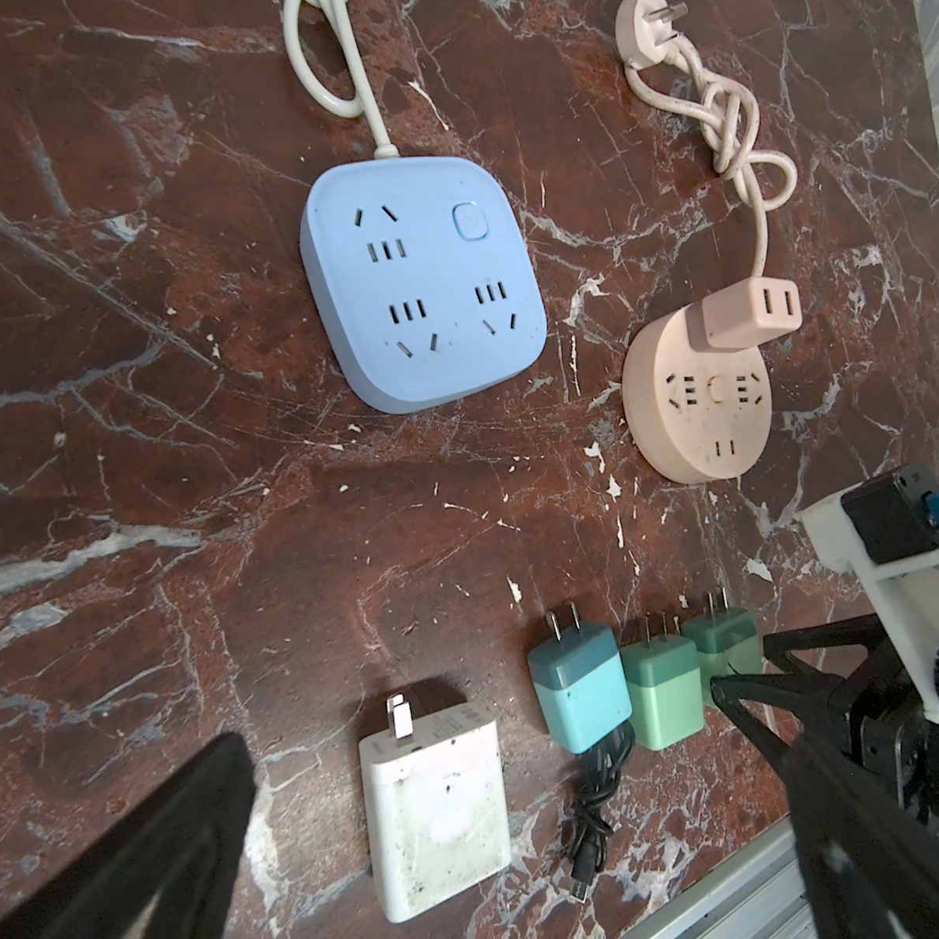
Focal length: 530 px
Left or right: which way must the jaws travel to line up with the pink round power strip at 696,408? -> Right
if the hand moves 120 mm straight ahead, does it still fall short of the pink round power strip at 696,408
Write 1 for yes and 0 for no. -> 1
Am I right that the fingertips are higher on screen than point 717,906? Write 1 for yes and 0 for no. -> 1
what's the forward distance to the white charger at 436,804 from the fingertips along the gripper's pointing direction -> Approx. 7.0 cm
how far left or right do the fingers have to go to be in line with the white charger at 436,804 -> Left by 3.4 cm
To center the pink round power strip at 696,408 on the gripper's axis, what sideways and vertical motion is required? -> Right by 10.2 cm and down by 2.0 cm
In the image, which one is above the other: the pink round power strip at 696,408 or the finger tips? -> The pink round power strip at 696,408
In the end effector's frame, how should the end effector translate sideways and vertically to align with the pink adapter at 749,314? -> Right by 11.9 cm and up by 3.2 cm
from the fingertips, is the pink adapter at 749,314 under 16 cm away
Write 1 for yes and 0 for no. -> 0
